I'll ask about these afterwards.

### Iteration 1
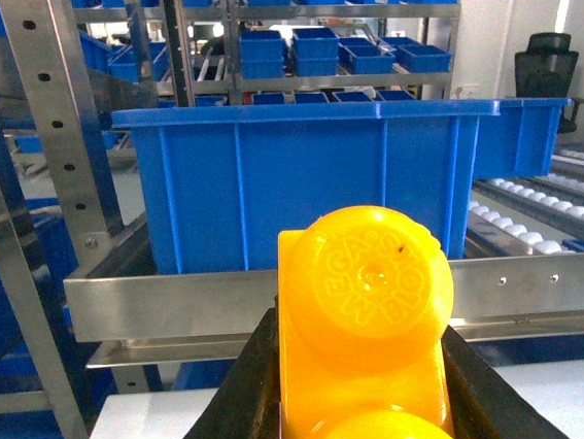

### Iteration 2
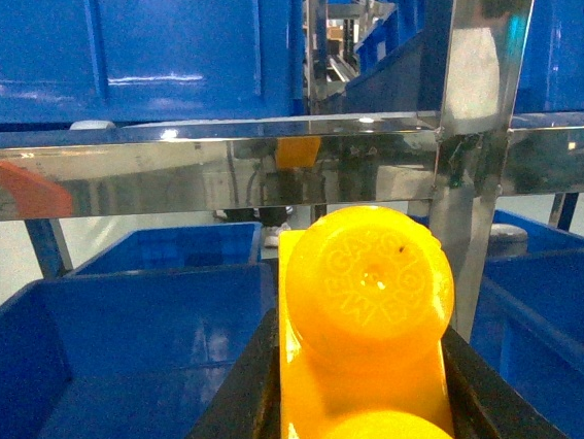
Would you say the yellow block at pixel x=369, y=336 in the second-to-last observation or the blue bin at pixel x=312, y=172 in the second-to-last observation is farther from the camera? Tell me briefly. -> The blue bin, it's more distant.
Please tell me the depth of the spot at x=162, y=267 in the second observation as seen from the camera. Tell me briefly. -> I'd estimate 1.09 m.
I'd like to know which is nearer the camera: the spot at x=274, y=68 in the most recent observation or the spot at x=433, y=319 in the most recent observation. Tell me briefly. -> Looks like the spot at x=433, y=319 in the most recent observation.
